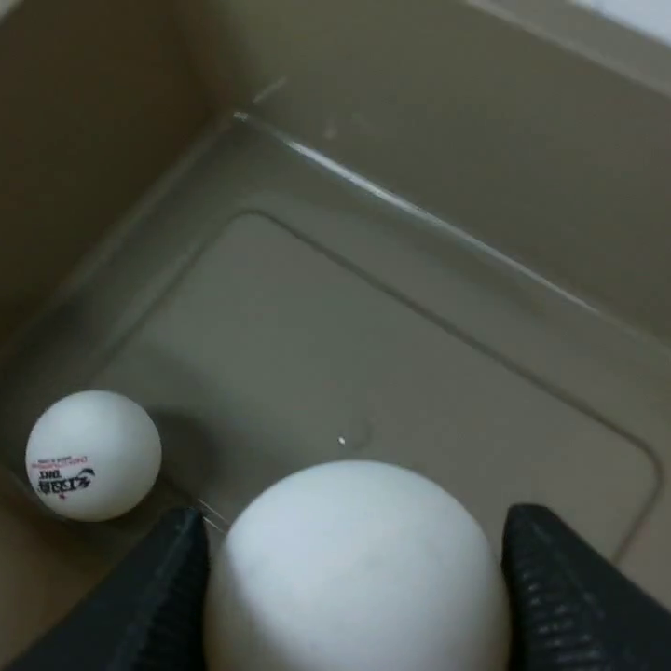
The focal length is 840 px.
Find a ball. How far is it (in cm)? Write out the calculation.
Pixel: (359, 585)
Opposite edges: (212, 566), (498, 566)
Apparent size = 498 - 212 = 286 px
True size ≈ 3.7 cm
Distance from the camera = focal length × true size / apparent size = 840 × 3.7 / 286 = 10.9 cm
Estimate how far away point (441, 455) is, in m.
0.272
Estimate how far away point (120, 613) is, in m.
0.088
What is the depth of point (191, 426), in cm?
28.4
